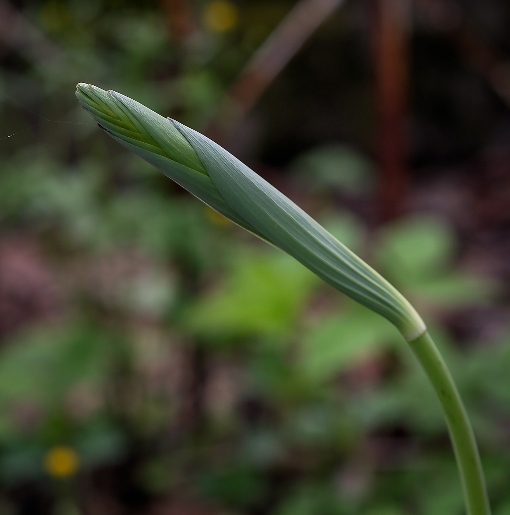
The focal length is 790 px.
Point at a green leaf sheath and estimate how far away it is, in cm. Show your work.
Location: (244, 199)
Edge pixels: (79, 84), (422, 326)
Size in pixels = √((422 - 79)² + (326 - 84)²) = 420 px
Physical size ≈ 9.1 cm
Distance from the camera = focal length × physical size / size in pixels = 790 × 9.1 / 420 = 17.1 cm
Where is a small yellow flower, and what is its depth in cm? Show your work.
Location: (61, 461)
Edge pixels: (44, 462), (78, 460)
Size in pixels = √((78 - 44)² + (462 - 460)²) = 34 px
Physical size ≈ 1.7 cm
Distance from the camera = focal length × physical size / size in pixels = 790 × 1.7 / 34 = 39.5 cm
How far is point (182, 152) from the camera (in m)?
0.170
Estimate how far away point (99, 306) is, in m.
0.477
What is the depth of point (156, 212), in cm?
45.5
